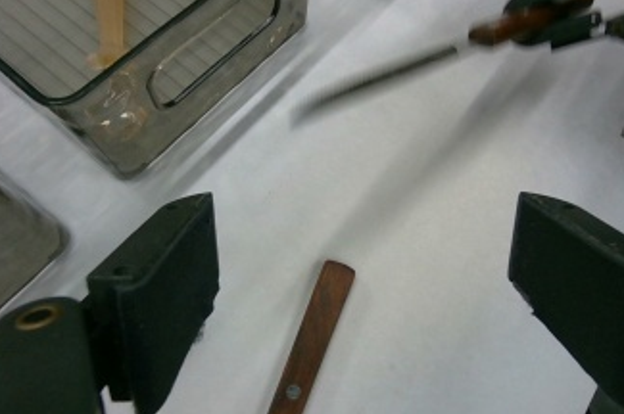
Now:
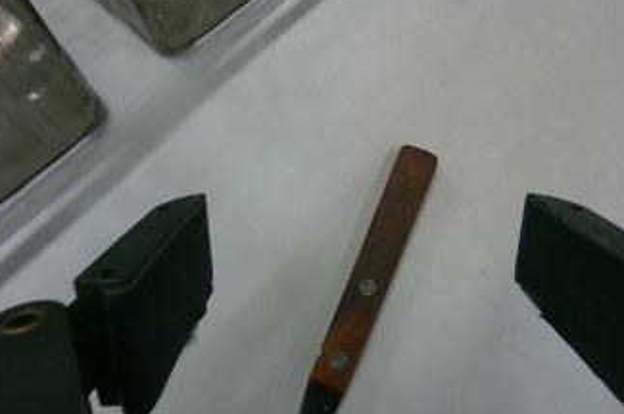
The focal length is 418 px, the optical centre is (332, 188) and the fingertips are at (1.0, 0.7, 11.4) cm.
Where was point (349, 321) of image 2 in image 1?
out of view
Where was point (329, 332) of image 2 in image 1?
out of view
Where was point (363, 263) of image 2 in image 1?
[290, 370]
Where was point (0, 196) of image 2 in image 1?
out of view
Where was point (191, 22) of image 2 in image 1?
[142, 153]
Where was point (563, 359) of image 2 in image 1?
out of view
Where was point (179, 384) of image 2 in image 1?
out of view
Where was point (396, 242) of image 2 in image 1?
[318, 349]
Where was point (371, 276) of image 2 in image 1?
[296, 382]
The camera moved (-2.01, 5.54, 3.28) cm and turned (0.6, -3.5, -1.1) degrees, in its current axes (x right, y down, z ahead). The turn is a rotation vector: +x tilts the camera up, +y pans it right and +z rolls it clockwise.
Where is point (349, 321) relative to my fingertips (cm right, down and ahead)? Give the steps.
In image 1: out of view, so can't triangulate
Estimated depth ≈ 14.5 cm
Right of the camera = (x - centre x) × depth / focal length = (349 - 332) × 14.5 / 418 = 0.6 cm
Down from the camera = (y - centre y) × depth / focal length = (321 - 188) × 14.5 / 418 = 4.6 cm
Offset = (right, down, depth) - fingertips = (0.6, 4.6, 14.5) - (1.0, 0.7, 11.4) = (-0.4, 3.9, 3.1) cm
Between the fingers? no
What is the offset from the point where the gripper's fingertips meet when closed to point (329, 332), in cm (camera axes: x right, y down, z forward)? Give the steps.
In image 1: out of view, so can't triangulate
Estimated depth ≈ 14.4 cm
Right of the camera = (x - centre x) × depth / focal length = (329 - 332) × 14.4 / 418 = -0.1 cm
Down from the camera = (y - centre y) × depth / focal length = (332 - 188) × 14.4 / 418 = 5.0 cm
Offset = (right, down, depth) - fingertips = (-0.1, 5.0, 14.4) - (1.0, 0.7, 11.4) = (-1.1, 4.3, 3.0) cm
Between the fingers? no
